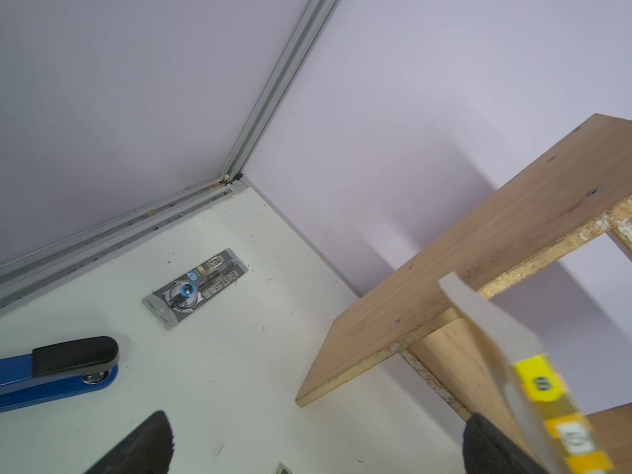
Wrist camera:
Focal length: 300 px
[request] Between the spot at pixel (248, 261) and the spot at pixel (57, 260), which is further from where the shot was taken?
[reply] The spot at pixel (248, 261)
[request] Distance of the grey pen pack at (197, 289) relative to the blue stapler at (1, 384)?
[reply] 23.4 cm
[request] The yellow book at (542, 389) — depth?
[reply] 11.7 cm
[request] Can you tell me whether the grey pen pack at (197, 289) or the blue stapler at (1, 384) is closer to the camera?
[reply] The blue stapler
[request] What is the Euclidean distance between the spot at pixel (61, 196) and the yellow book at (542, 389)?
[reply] 47.2 cm
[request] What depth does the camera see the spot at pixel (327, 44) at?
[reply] 57.9 cm
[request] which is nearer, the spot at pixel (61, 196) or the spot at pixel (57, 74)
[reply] The spot at pixel (57, 74)
